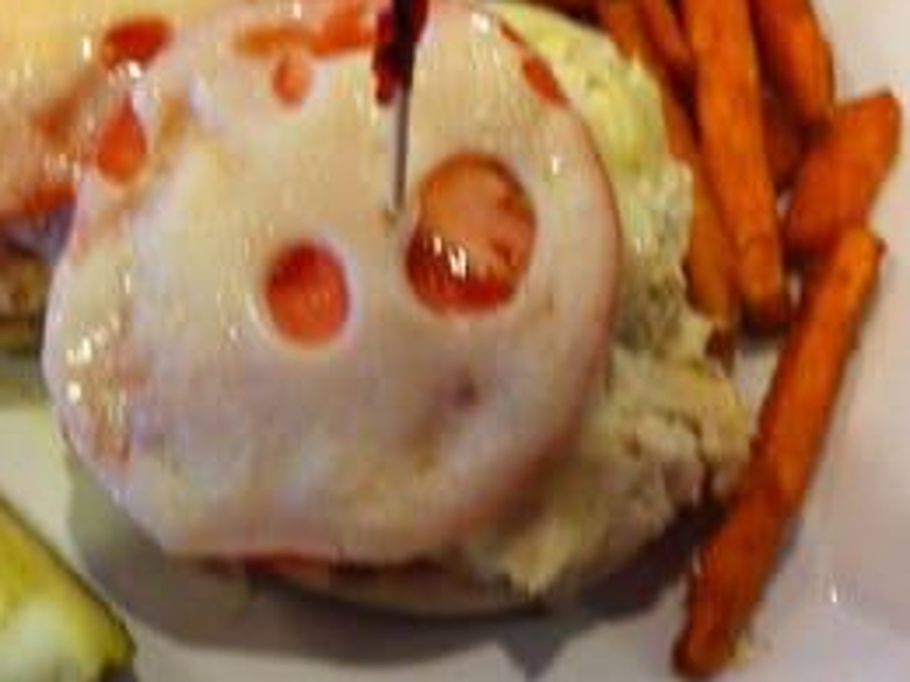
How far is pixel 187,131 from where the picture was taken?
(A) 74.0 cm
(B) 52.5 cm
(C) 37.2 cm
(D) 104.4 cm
C
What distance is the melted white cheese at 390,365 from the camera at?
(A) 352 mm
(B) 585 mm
A
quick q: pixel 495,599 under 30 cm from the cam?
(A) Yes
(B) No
B
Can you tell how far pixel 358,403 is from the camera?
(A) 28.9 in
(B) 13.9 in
B
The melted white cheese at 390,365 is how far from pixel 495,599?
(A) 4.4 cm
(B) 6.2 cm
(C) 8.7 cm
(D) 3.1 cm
A
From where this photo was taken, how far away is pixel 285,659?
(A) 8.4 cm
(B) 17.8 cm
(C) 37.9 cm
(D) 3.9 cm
C
